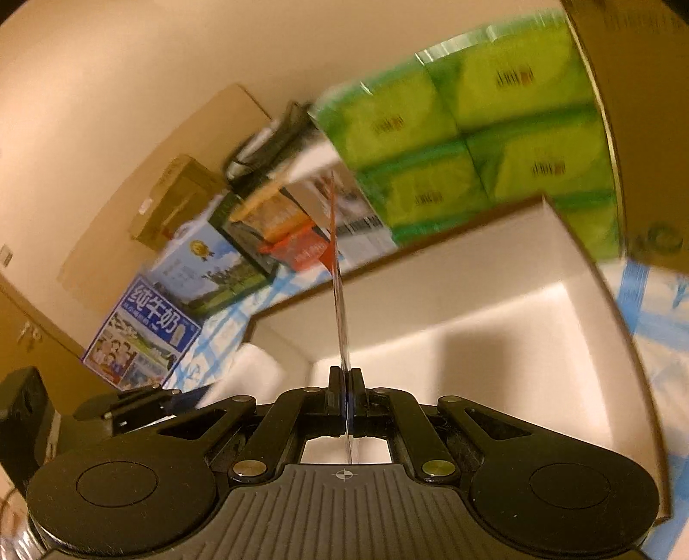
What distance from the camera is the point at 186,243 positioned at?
62.6cm

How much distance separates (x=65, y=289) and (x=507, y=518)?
1743 millimetres

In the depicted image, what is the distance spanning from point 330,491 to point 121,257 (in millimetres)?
1575

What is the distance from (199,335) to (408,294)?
2.079 ft

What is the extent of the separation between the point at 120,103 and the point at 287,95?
84.0 centimetres

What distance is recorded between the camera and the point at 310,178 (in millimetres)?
405

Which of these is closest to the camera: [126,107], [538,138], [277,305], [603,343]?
[603,343]

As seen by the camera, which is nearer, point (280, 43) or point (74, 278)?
point (280, 43)

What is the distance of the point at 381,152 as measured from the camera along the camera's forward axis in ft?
0.986

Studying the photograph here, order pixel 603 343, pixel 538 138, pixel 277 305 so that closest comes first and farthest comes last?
pixel 603 343, pixel 538 138, pixel 277 305

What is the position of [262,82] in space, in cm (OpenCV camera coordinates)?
(-37.3, -100.0, 121.6)

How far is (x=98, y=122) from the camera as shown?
3.371 feet

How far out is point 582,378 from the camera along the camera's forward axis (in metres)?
0.216

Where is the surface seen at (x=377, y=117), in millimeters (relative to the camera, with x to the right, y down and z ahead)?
(32, -172, 271)

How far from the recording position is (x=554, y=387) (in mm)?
229

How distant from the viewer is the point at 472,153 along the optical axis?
25.7 cm

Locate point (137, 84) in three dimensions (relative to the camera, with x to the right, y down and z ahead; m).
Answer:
(-1.009, -1.046, 1.070)

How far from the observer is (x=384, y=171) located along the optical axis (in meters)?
0.316

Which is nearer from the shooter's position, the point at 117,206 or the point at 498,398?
the point at 498,398

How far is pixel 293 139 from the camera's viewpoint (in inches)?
42.64

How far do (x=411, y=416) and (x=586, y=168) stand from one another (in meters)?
0.271

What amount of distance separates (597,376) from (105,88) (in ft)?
6.284

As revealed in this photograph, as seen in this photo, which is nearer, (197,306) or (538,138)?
(538,138)
